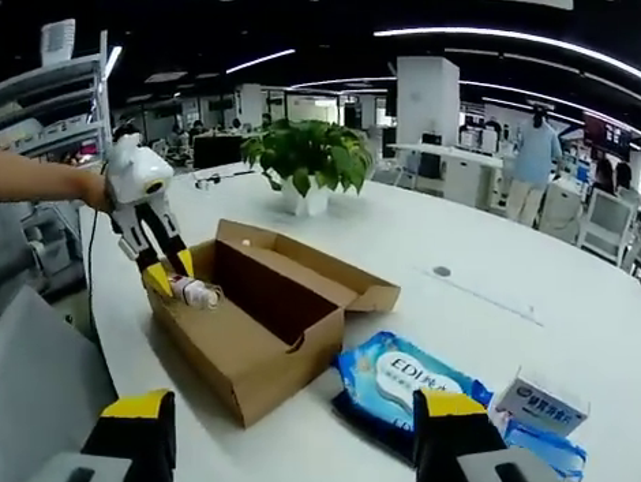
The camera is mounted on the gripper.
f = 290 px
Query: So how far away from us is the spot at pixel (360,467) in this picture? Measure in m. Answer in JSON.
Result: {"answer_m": 0.22}
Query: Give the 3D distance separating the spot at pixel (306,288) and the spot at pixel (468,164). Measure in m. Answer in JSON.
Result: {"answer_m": 3.06}
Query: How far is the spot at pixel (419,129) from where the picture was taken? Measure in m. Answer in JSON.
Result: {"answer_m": 5.09}
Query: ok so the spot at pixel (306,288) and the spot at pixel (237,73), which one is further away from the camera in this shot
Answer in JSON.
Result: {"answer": "spot at pixel (237,73)"}
